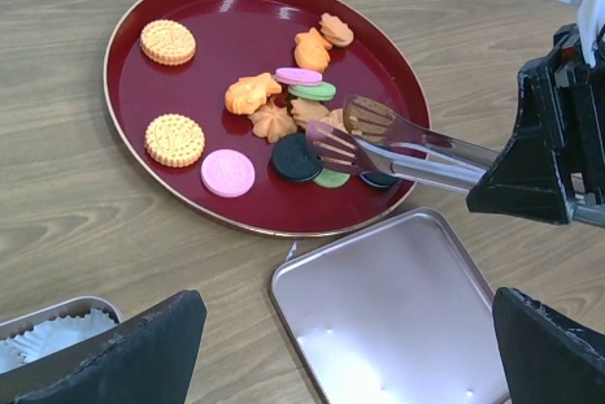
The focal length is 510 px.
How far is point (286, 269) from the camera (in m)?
0.410
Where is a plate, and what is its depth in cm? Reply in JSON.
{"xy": [246, 17], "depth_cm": 51.5}
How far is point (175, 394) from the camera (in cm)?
12.6
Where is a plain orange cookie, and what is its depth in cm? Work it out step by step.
Position in the image: (168, 42)
Opposite edges: (140, 42), (195, 42)
Apparent size = 195 - 140 = 55 px
Real size ≈ 4.7 cm
Distance = focal length · real size / apparent size = 510 · 4.7 / 55 = 43.6 cm
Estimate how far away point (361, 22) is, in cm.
54.2
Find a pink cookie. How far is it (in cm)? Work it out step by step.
Position in the image: (227, 173)
Opposite edges: (201, 173), (253, 173)
Apparent size = 253 - 201 = 52 px
Real size ≈ 4.2 cm
Distance = focal length · real size / apparent size = 510 · 4.2 / 52 = 41.2 cm
